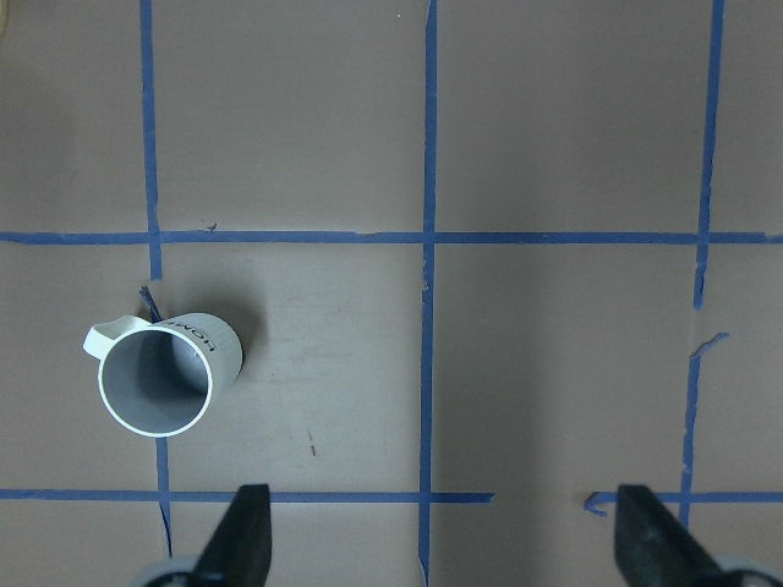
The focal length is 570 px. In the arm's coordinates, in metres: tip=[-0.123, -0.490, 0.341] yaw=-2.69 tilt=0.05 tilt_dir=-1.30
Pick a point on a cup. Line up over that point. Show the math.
Cup: pixel (164, 369)
Where the gripper would land: (408, 336)
Offset right in the picture ≈ -0.217 m
Offset up in the picture ≈ -0.026 m
Picture right, in the arm's axes = (cos(yaw), sin(yaw)) = (cos(-2.69), sin(-2.69)) = (-0.900, -0.436)
Picture up, in the arm's axes = (-sin(yaw), cos(yaw)) = (0.436, -0.900)
Move = offset right * picture right + offset up * picture up = -0.217 * (-0.900, -0.436) + (-0.026) * (0.436, -0.900) = (0.184, 0.118) m
New position = tip + move = (-0.123, -0.490) + (0.184, 0.118) = (0.061, -0.372) m
Distance to move = sqrt(0.184^2 + 0.118^2) = 0.219 m
Lined up to begin with (within 0.02 m)? 0.219 >= 0.02, so no
